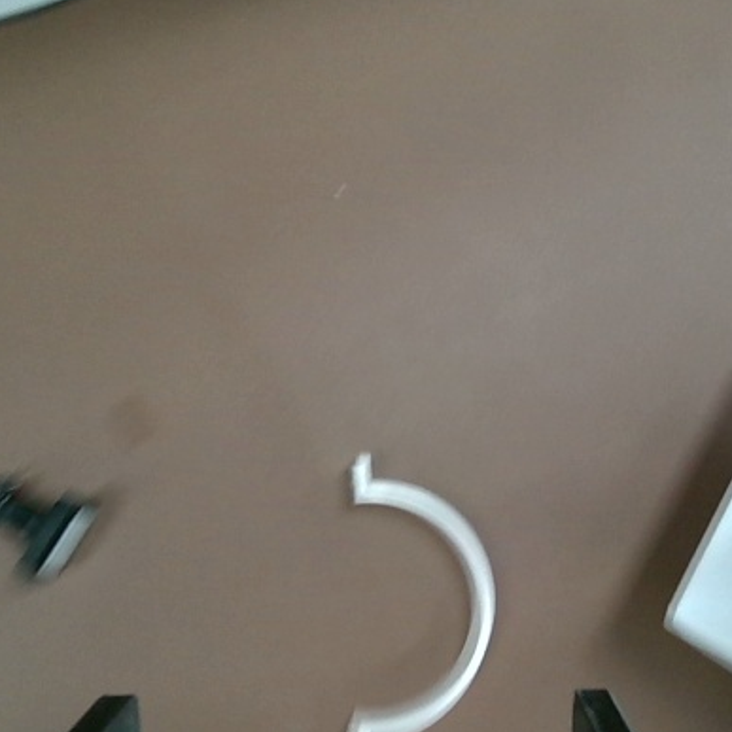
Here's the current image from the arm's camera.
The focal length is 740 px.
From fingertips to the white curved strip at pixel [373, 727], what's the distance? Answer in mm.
The white curved strip at pixel [373, 727] is 330 mm away.

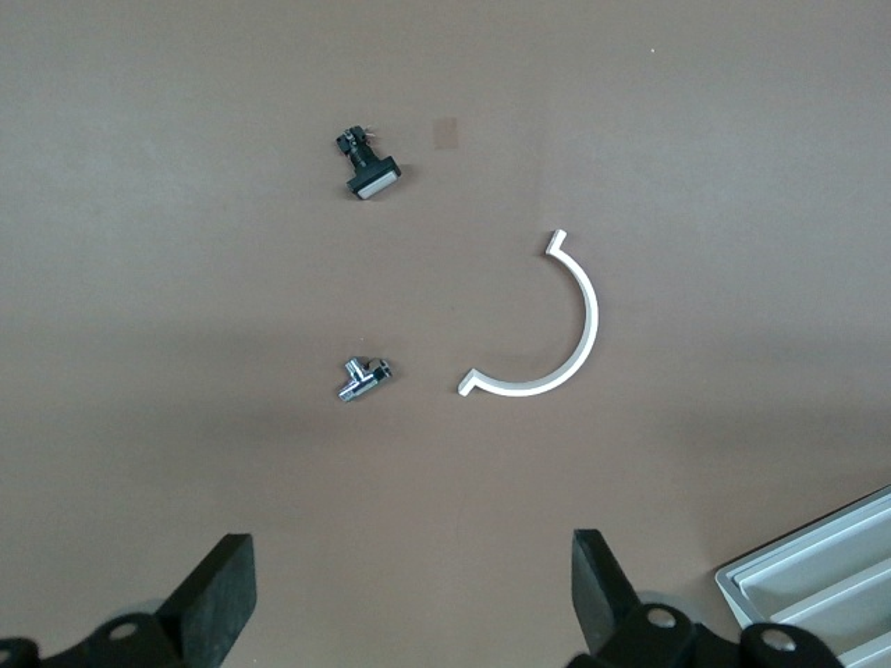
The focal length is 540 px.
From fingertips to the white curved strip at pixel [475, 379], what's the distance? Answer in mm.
The white curved strip at pixel [475, 379] is 399 mm away.

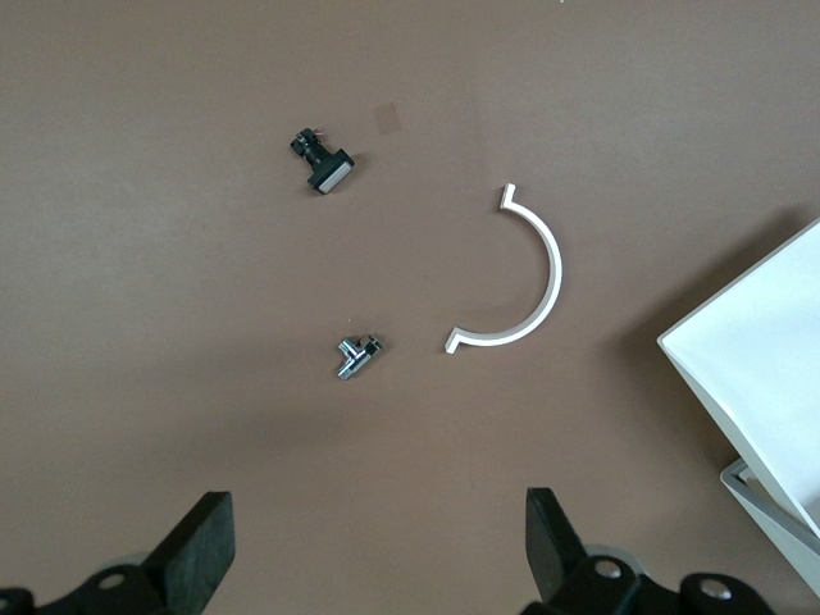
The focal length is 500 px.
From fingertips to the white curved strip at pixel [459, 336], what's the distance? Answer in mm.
The white curved strip at pixel [459, 336] is 394 mm away.

